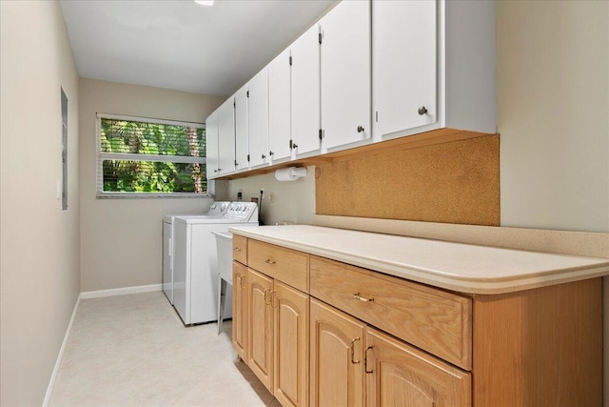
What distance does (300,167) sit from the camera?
272cm

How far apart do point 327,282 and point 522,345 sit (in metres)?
0.67

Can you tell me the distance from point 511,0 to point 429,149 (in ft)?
2.11

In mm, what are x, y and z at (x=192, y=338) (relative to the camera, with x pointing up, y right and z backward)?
(-1078, -892, -2885)

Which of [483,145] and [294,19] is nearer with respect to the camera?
[483,145]

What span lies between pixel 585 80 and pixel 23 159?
208 centimetres

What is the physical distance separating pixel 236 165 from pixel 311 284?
211 centimetres

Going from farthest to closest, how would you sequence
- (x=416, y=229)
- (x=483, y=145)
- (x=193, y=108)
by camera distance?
(x=193, y=108) → (x=416, y=229) → (x=483, y=145)

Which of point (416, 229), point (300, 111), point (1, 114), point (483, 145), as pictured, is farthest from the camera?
point (300, 111)

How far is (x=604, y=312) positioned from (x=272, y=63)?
2.29 meters

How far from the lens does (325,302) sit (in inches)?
55.5

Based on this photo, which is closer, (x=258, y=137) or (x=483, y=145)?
(x=483, y=145)

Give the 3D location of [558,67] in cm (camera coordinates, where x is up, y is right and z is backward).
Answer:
(46, 87, -123)

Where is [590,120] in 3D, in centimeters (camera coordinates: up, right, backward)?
(26, 91, -115)

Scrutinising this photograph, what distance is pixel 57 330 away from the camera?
241 cm

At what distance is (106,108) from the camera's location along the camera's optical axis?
4148 millimetres

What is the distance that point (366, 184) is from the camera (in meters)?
2.12

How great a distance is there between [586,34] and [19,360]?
7.58 feet

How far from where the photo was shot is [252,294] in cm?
207

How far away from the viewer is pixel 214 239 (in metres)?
3.22

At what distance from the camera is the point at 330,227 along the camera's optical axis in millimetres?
2404

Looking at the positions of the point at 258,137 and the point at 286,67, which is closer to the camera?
the point at 286,67

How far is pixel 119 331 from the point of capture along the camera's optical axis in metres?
3.08
